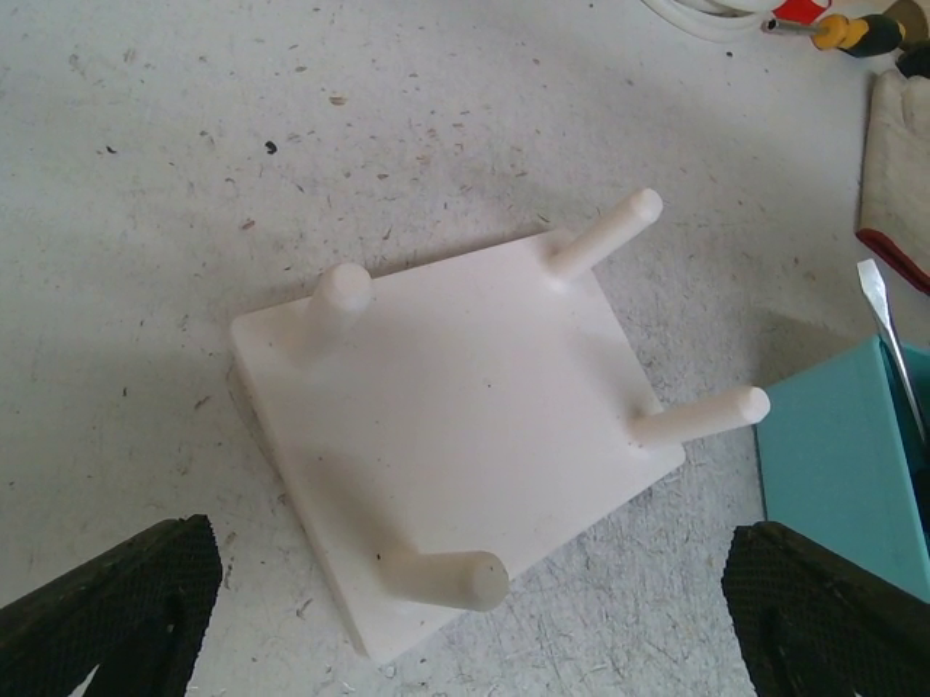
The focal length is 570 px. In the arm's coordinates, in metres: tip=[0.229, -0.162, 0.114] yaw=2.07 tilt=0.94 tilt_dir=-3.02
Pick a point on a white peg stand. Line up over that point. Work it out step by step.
White peg stand: at (457, 407)
Going straight down, the gripper lands at: (344, 572)
Offset right in the image: about 0.036 m
Offset up in the image: about 0.058 m
Image right, in the arm's axes = (cos(yaw), sin(yaw)) = (cos(2.07), sin(2.07)) = (-0.479, 0.878)
Image up, in the arm's axes = (-sin(yaw), cos(yaw)) = (-0.878, -0.479)
Move = offset right * image right + offset up * image up = 0.036 * (-0.479, 0.878) + 0.058 * (-0.878, -0.479) = (-0.068, 0.004) m
Target = tip + move = (0.229, -0.162) + (-0.068, 0.004) = (0.161, -0.158) m
Length of the move = sqrt((-0.068)^2 + 0.004^2) = 0.068 m
Lined up before moving (within 0.02 m)? 0.068 >= 0.02, so no
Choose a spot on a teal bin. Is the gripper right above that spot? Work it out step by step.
Teal bin: at (840, 453)
Going straight down, the gripper lands at: (344, 572)
Offset right in the image: about 0.209 m
Offset up in the image: about 0.050 m
Image right, in the arm's axes = (cos(yaw), sin(yaw)) = (cos(2.07), sin(2.07)) = (-0.479, 0.878)
Image up, in the arm's axes = (-sin(yaw), cos(yaw)) = (-0.878, -0.479)
Move = offset right * image right + offset up * image up = 0.209 * (-0.479, 0.878) + 0.050 * (-0.878, -0.479) = (-0.144, 0.160) m
Target = tip + move = (0.229, -0.162) + (-0.144, 0.160) = (0.085, -0.002) m
Length of the move = sqrt((-0.144)^2 + 0.160^2) = 0.215 m
Lined up (within 0.02 m)? 0.215 >= 0.02, so no
